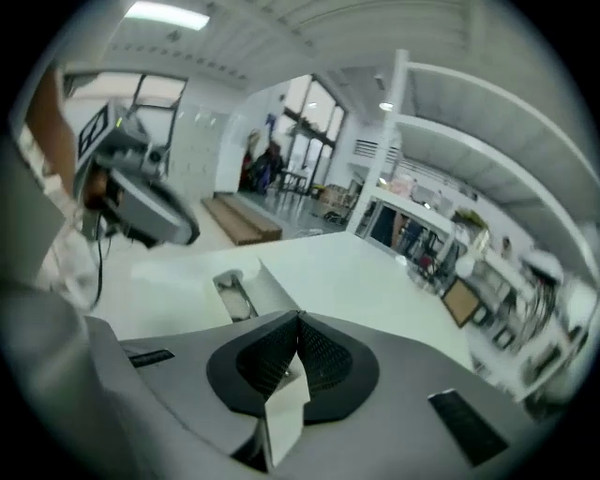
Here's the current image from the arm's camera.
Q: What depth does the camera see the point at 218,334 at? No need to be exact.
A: about 61 mm
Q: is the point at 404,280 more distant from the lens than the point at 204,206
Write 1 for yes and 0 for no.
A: 0
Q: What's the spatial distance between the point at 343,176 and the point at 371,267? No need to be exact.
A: about 5830 mm
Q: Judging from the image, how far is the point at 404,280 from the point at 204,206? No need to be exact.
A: about 2936 mm
